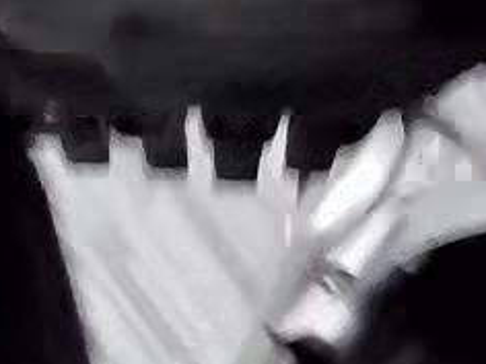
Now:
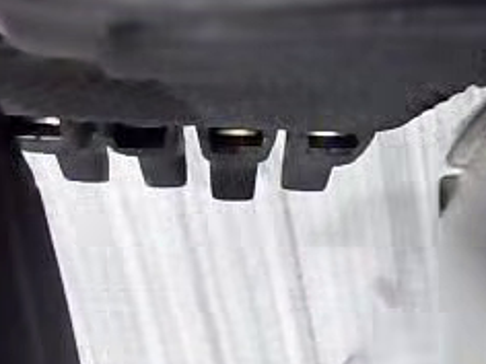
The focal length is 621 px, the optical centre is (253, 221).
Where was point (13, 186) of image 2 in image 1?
on the gripper
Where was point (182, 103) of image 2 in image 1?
on the gripper
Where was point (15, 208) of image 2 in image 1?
on the gripper
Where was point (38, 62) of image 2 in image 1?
on the gripper
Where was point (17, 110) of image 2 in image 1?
on the gripper
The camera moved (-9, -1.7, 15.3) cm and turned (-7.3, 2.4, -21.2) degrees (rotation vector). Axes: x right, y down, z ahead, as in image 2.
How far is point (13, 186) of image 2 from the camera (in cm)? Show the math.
Match in image 1: it moves with the camera, so can't triangulate
Depth ≈ 6.2 cm
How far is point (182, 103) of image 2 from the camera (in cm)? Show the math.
Match in image 1: it moves with the camera, so can't triangulate
Depth ≈ 7.5 cm
